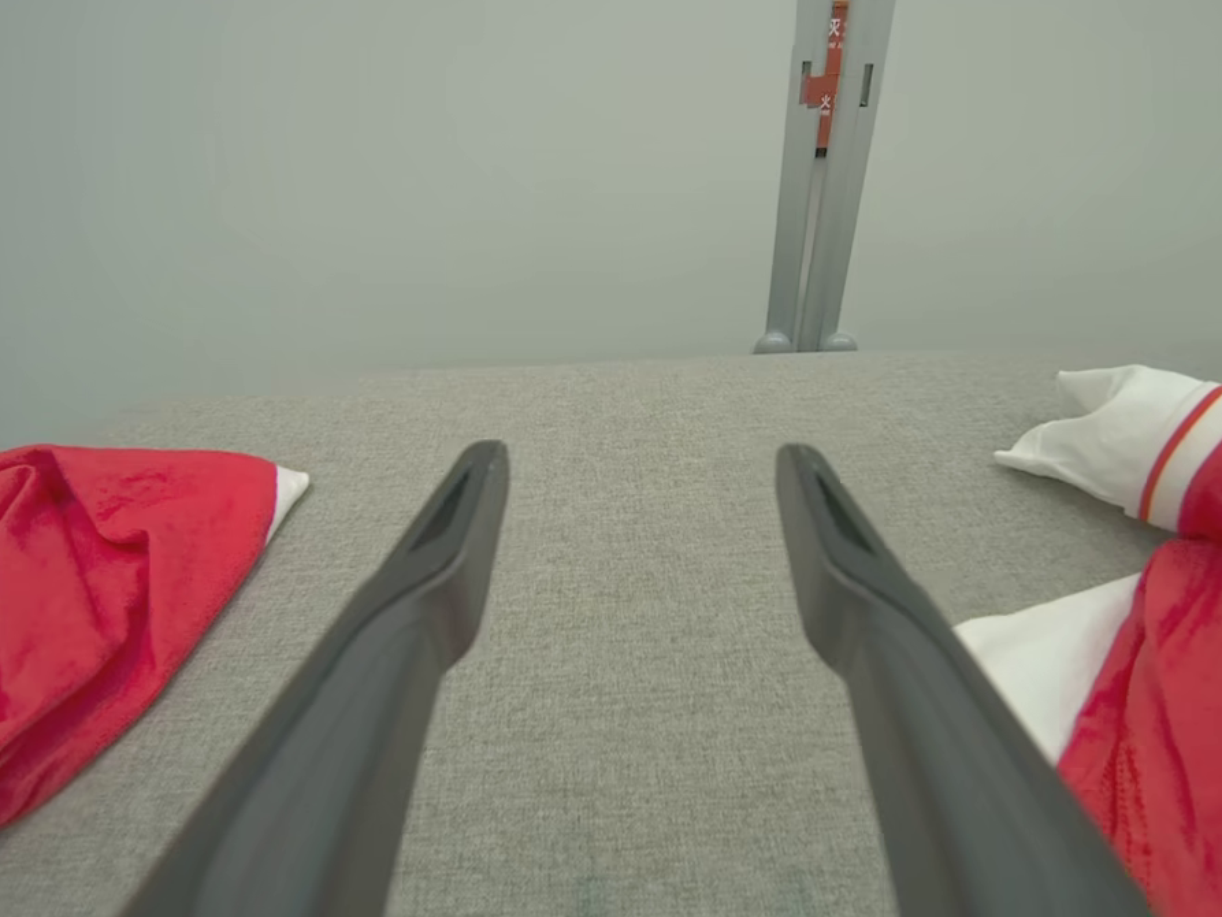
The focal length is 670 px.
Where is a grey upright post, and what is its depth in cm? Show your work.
Location: (806, 231)
Opposite edges: (783, 150), (868, 160)
Size in the image = √((868 - 783)² + (160 - 150)²) = 86 px
Physical size ≈ 8.0 cm
Distance from the camera = focal length · physical size / size in the image = 670 · 8.0 / 86 = 62.3 cm
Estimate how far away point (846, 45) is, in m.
0.570
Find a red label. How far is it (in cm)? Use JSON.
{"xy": [825, 88], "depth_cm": 59.0}
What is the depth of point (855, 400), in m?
0.352
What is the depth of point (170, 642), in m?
0.217
